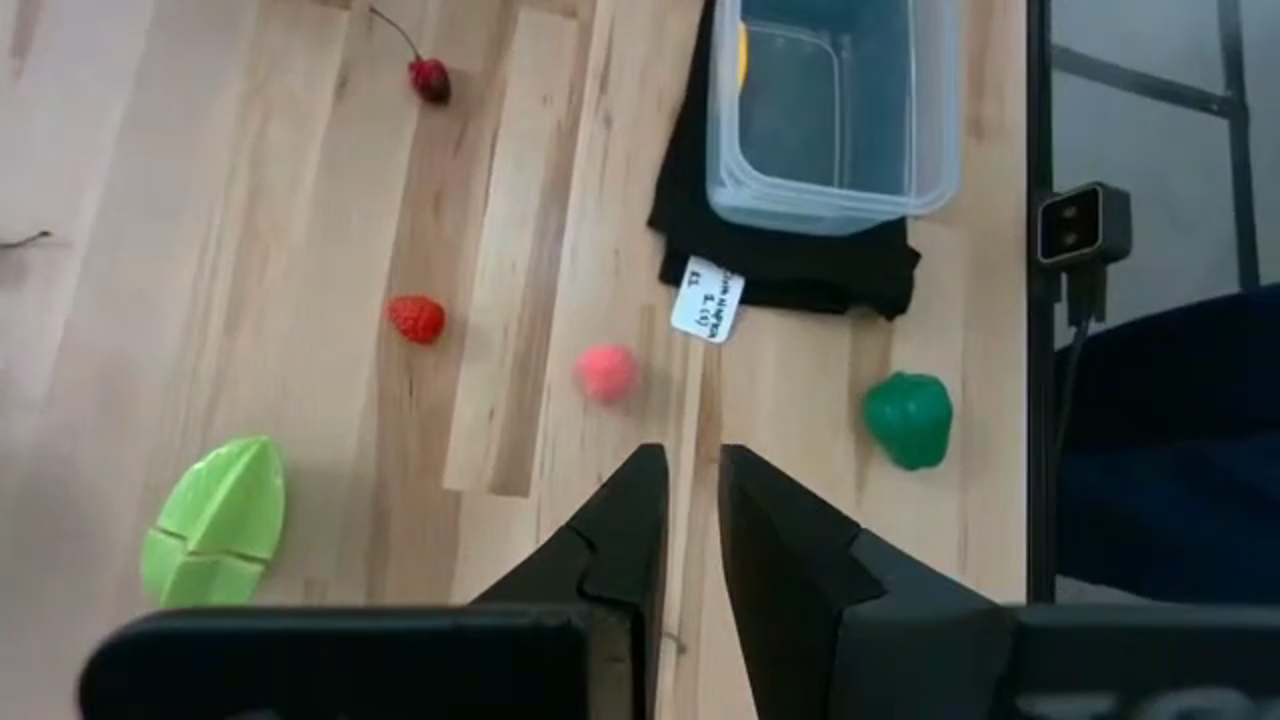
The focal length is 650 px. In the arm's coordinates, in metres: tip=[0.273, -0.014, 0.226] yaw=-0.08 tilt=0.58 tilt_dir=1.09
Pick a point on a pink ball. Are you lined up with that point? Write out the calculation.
Pink ball: at (607, 363)
Going straight down, the gripper lands at: (553, 483)
Error right in the image: about 0.024 m
Error up in the image: about 0.061 m
Image right, in the arm's axes = (cos(yaw), sin(yaw)) = (cos(-0.08), sin(-0.08)) = (0.997, -0.080)
Image up, in the arm's axes = (-sin(yaw), cos(yaw)) = (0.080, 0.997)
Move = error right * image right + error up * image up = 0.024 * (0.997, -0.080) + 0.061 * (0.080, 0.997) = (0.029, 0.059) m
Goal = tip + move = (0.273, -0.014) + (0.029, 0.059) = (0.302, 0.045) m
Length of the move = sqrt(0.029^2 + 0.059^2) = 0.066 m
Lined up (within 0.02 m)? 0.066 >= 0.02, so no
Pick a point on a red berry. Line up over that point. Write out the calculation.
Red berry: at (415, 313)
Going straight down, the gripper lands at: (553, 483)
Error right in the image: about -0.072 m
Error up in the image: about 0.084 m
Image right, in the arm's axes = (cos(yaw), sin(yaw)) = (cos(-0.08), sin(-0.08)) = (0.997, -0.080)
Image up, in the arm's axes = (-sin(yaw), cos(yaw)) = (0.080, 0.997)
Move = error right * image right + error up * image up = -0.072 * (0.997, -0.080) + 0.084 * (0.080, 0.997) = (-0.065, 0.090) m
Goal = tip + move = (0.273, -0.014) + (-0.065, 0.090) = (0.208, 0.076) m
Length of the move = sqrt((-0.065)^2 + 0.090^2) = 0.111 m
Lined up to begin with (within 0.02 m)? 0.111 >= 0.02, so no
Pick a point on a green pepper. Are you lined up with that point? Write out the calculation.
Green pepper: at (909, 413)
Going straight down, the gripper lands at: (553, 483)
Error right in the image: about 0.192 m
Error up in the image: about 0.037 m
Image right, in the arm's axes = (cos(yaw), sin(yaw)) = (cos(-0.08), sin(-0.08)) = (0.997, -0.080)
Image up, in the arm's axes = (-sin(yaw), cos(yaw)) = (0.080, 0.997)
Move = error right * image right + error up * image up = 0.192 * (0.997, -0.080) + 0.037 * (0.080, 0.997) = (0.194, 0.022) m
Goal = tip + move = (0.273, -0.014) + (0.194, 0.022) = (0.467, 0.008) m
Length of the move = sqrt(0.194^2 + 0.022^2) = 0.195 m
Lined up (within 0.02 m)? 0.195 >= 0.02, so no
